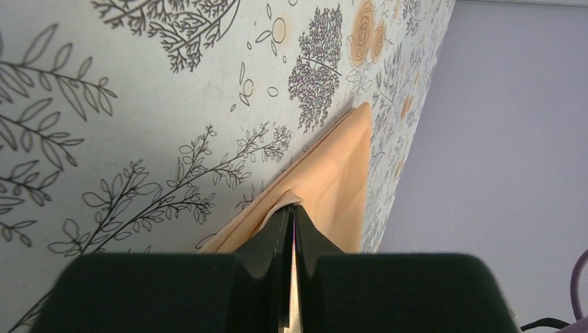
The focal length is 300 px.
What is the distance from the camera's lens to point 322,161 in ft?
0.57

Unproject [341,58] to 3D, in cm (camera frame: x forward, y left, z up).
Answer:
(17.0, -2.6, 6.4)

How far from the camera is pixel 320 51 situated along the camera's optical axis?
0.476 ft

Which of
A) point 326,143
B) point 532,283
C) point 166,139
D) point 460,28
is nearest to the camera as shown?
point 166,139

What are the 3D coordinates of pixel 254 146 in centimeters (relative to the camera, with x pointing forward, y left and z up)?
(12.0, 1.6, 0.9)

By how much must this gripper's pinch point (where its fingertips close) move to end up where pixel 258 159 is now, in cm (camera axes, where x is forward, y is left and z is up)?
(-2.3, 1.3, 2.3)

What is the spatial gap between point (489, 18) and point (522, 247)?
1.637 feet

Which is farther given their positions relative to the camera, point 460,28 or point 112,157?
point 460,28

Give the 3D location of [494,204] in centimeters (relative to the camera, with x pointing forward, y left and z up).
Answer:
(66.8, -45.1, -7.8)

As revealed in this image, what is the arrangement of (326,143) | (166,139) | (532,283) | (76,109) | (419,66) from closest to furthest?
(76,109) < (166,139) < (326,143) < (419,66) < (532,283)

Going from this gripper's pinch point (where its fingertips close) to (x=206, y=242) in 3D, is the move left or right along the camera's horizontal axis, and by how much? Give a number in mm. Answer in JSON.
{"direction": "left", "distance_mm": 31}

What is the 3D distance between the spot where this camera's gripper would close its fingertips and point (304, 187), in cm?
1.7

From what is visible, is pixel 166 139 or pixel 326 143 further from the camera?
pixel 326 143

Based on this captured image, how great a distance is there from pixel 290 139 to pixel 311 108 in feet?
0.07

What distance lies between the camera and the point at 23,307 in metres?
0.06

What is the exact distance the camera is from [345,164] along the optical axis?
0.20 metres

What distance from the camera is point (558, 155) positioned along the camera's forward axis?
0.59 m

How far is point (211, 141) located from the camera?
97 mm

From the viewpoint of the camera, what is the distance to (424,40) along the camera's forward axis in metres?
0.39

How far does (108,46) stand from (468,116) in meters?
0.73

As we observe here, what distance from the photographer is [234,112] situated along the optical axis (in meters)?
0.10

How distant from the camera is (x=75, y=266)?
0.112 feet

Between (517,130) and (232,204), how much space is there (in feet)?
2.31

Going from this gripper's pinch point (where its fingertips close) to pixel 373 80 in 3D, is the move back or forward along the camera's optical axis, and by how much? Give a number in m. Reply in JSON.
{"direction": "forward", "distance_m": 0.093}

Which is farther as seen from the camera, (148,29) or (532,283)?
(532,283)

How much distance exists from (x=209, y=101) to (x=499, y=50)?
2.329ft

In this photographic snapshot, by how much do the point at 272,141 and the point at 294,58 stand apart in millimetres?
36
